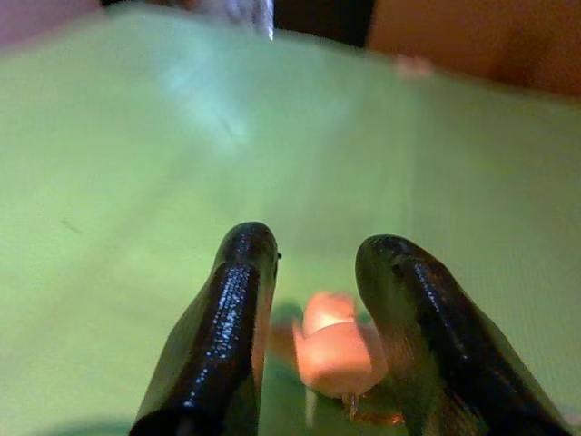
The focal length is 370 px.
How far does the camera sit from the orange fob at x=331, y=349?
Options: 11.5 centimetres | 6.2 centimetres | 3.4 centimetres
11.5 centimetres
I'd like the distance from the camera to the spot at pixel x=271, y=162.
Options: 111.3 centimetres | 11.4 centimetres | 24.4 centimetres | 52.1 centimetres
24.4 centimetres
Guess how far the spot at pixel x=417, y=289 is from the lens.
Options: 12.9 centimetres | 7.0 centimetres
7.0 centimetres
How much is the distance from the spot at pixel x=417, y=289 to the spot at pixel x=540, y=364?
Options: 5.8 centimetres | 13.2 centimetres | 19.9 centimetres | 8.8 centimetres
13.2 centimetres
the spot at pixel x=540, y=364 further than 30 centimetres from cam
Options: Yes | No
No
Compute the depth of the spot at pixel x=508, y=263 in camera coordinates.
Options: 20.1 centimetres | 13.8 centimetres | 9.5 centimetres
20.1 centimetres
